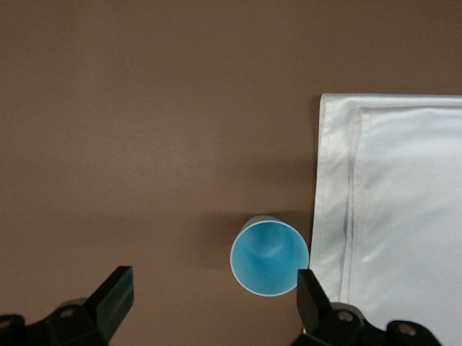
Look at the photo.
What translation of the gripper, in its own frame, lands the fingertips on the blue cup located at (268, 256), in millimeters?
right: 55 millimeters; down: 56 millimeters; forward: 183 millimeters
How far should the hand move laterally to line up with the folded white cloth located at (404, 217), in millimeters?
right: 223 millimeters
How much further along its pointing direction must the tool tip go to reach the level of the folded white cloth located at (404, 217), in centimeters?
18.2 centimeters
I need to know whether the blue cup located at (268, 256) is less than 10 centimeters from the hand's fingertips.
no
